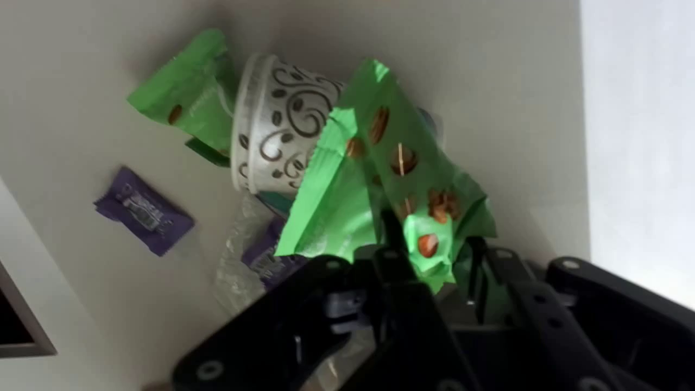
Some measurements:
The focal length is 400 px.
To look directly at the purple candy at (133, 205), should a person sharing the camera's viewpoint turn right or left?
Left.
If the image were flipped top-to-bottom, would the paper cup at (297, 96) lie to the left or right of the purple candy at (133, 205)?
Right.
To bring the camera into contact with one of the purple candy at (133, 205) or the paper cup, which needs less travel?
The paper cup.
